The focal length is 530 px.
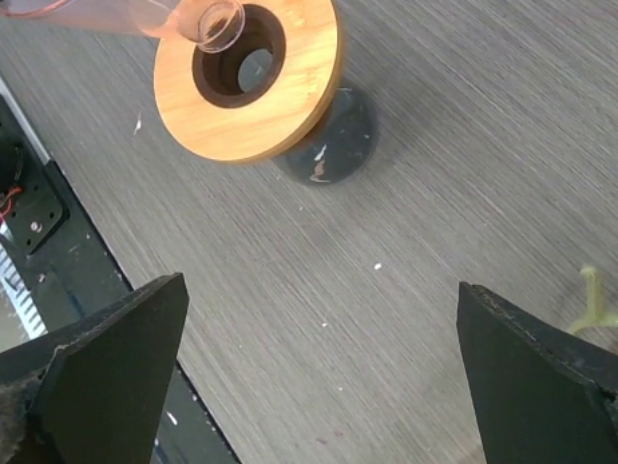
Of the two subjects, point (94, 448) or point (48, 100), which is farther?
point (48, 100)

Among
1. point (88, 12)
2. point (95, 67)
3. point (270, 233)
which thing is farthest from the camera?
point (95, 67)

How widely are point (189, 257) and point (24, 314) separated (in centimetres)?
20.8

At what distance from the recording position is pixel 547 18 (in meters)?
0.361

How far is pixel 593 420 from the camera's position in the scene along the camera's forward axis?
0.239 feet

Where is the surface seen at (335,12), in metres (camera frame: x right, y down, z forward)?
(0.014, -0.115, 0.273)

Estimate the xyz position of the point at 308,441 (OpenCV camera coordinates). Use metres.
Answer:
(0.000, 0.160, 0.400)

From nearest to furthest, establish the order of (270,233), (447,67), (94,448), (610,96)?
(94,448)
(610,96)
(447,67)
(270,233)

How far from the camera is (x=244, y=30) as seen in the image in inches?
11.70

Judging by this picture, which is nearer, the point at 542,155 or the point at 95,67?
the point at 542,155

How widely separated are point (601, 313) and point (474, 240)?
9.3 cm

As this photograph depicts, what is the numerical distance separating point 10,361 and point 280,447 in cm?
35.4

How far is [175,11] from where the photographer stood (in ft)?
0.791

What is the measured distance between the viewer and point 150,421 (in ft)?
0.413

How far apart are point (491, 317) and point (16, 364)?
9.4cm

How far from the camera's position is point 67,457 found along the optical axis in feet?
0.285

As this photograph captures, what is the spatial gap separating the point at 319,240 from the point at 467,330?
0.919 feet

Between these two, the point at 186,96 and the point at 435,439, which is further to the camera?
the point at 435,439

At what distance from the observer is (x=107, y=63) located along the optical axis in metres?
0.536

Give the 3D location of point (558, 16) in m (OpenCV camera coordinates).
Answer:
(0.175, -0.151, 0.358)

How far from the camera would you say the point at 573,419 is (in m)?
0.079

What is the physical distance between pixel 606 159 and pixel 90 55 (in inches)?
19.36

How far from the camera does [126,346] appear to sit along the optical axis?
111 millimetres
